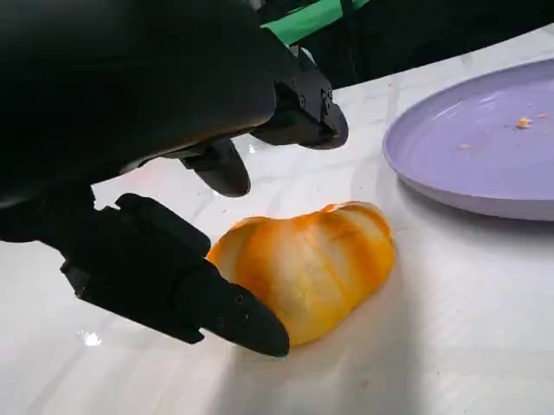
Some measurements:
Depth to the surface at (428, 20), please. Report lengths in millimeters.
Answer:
662 millimeters
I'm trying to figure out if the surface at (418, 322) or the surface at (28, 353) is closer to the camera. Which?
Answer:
the surface at (418, 322)
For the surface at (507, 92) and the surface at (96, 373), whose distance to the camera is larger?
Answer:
the surface at (507, 92)
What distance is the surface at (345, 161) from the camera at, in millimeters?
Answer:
305 millimeters
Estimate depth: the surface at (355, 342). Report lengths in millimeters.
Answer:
152 millimeters
